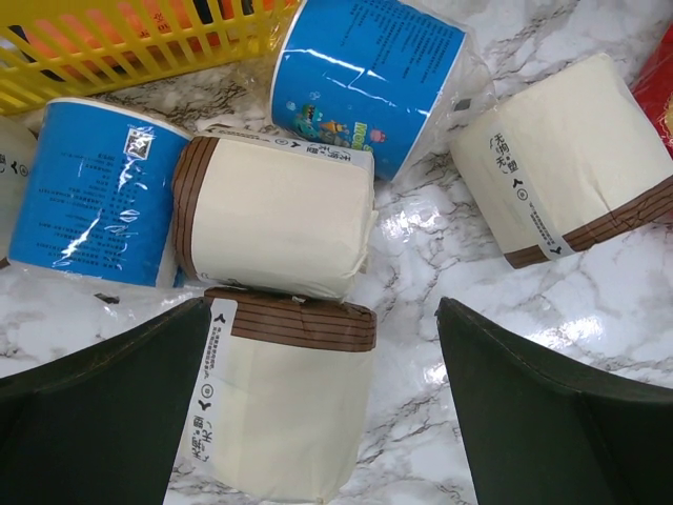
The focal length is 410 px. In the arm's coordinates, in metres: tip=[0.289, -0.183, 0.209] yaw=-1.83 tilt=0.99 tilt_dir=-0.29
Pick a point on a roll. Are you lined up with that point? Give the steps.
Roll: at (566, 167)
Where the gripper would land if it went straight down: (319, 307)
Gap right in the picture ≈ 0.153 m
Gap up in the picture ≈ 0.087 m
Picture right, in the arm's axes = (cos(yaw), sin(yaw)) = (cos(-1.83), sin(-1.83)) = (-0.256, -0.967)
Picture up, in the arm's axes = (-sin(yaw), cos(yaw)) = (0.967, -0.256)
Move = gap right · picture right + gap up · picture up = 0.153 · (-0.256, -0.967) + 0.087 · (0.967, -0.256) = (0.045, -0.170) m
Target = tip + move = (0.289, -0.183) + (0.045, -0.170) = (0.334, -0.353) m
Distance to move = √(0.045² + (-0.170)²) = 0.176 m
Lined up (within 0.02 m)? 0.176 ≥ 0.02, so no
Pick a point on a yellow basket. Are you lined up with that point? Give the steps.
Yellow basket: at (64, 47)
Where the gripper would land if it went straight down: (319, 307)
Gap right in the picture ≈ -0.169 m
Gap up in the picture ≈ 0.169 m
Picture right, in the arm's axes = (cos(yaw), sin(yaw)) = (cos(-1.83), sin(-1.83)) = (-0.256, -0.967)
Picture up, in the arm's axes = (-sin(yaw), cos(yaw)) = (0.967, -0.256)
Move = gap right · picture right + gap up · picture up = -0.169 · (-0.256, -0.967) + 0.169 · (0.967, -0.256) = (0.207, 0.120) m
Target = tip + move = (0.289, -0.183) + (0.207, 0.120) = (0.496, -0.063) m
Distance to move = √(0.207² + 0.120²) = 0.239 m
Lined up (within 0.02 m)? 0.239 ≥ 0.02, so no
